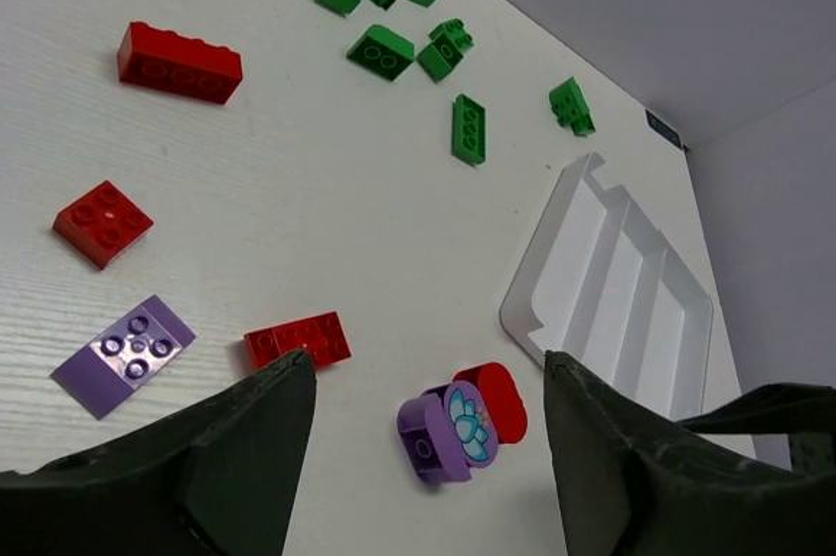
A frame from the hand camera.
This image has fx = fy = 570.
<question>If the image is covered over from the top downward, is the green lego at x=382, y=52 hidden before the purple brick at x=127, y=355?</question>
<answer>yes</answer>
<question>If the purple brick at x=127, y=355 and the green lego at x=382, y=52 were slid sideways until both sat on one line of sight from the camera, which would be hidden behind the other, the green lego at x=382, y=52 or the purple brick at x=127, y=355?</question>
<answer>the green lego</answer>
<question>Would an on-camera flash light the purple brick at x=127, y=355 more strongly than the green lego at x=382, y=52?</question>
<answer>yes</answer>
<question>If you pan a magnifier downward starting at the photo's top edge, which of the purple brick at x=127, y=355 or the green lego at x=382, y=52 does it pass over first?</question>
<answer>the green lego</answer>
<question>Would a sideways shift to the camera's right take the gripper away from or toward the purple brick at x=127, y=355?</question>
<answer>away from</answer>
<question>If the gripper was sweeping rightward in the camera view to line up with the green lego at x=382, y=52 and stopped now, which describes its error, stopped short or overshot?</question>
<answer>overshot</answer>
